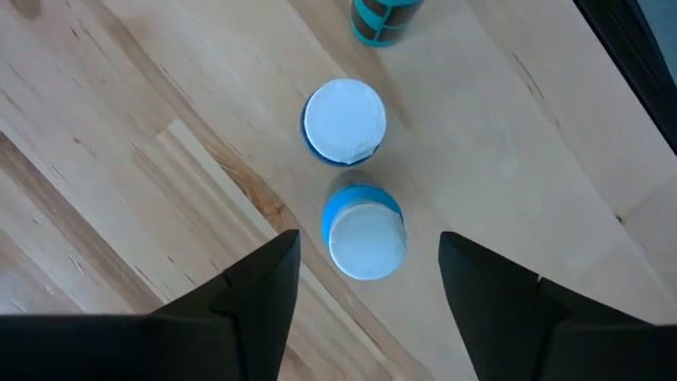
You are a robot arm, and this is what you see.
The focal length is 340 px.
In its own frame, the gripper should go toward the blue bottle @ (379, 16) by 0.7 centimeters to the right and 7.8 centimeters up.
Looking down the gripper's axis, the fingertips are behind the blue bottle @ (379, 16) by 8.0 centimeters.
